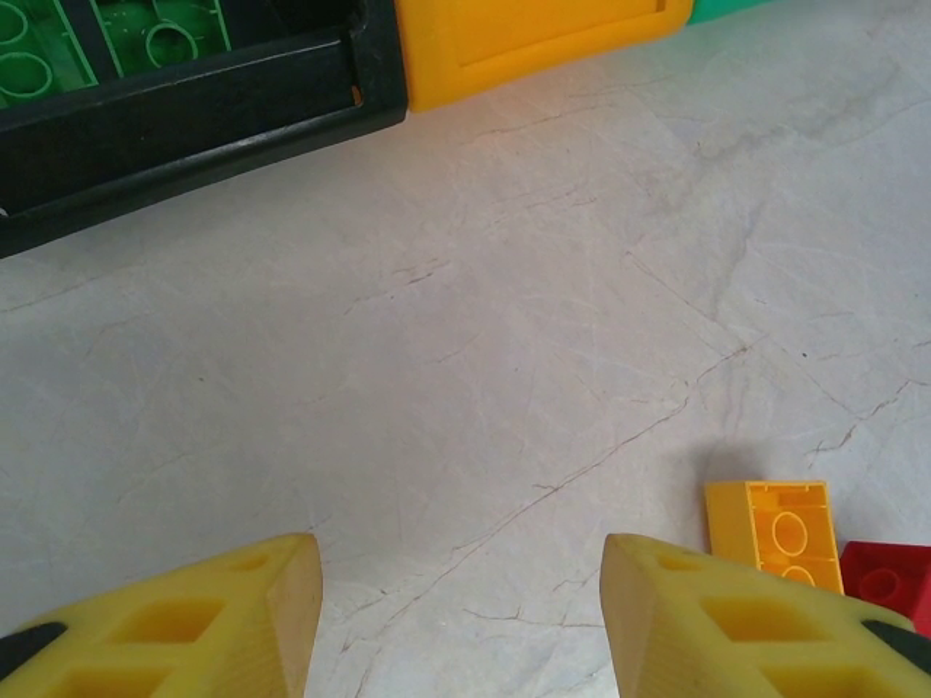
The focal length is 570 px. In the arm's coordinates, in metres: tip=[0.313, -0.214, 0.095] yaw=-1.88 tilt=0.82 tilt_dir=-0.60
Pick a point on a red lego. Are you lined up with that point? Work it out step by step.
Red lego: at (888, 575)
Where the gripper would land if lowered vertically: (382, 557)
Error right in the image ≈ 0.158 m
Error up in the image ≈ -0.007 m
Image right, in the arm's axes = (cos(yaw), sin(yaw)) = (cos(-1.88), sin(-1.88)) = (-0.304, -0.953)
Image up, in the arm's axes = (-sin(yaw), cos(yaw)) = (0.953, -0.304)
Move = error right × image right + error up × image up = 0.158 × (-0.304, -0.953) + (-0.007) × (0.953, -0.304) = (-0.055, -0.148) m
New position = tip + move = (0.313, -0.214) + (-0.055, -0.148) = (0.258, -0.362) m
Distance to move = √((-0.055)² + (-0.148)²) = 0.158 m
Lined up (within 0.02 m)? 0.158 ≥ 0.02, so no
